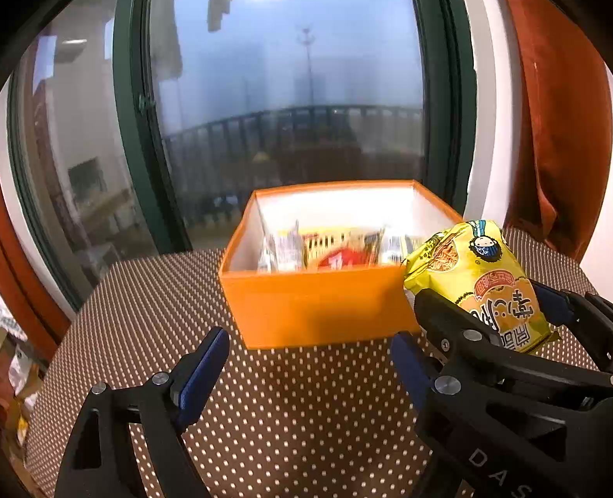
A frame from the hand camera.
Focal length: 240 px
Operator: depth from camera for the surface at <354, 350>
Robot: 27.1 cm
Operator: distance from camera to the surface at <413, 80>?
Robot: 48.1 cm
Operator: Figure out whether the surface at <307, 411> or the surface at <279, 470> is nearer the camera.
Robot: the surface at <279, 470>
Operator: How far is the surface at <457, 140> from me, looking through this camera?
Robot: 50.7 cm
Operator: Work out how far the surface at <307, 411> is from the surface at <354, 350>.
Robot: 9.7 cm
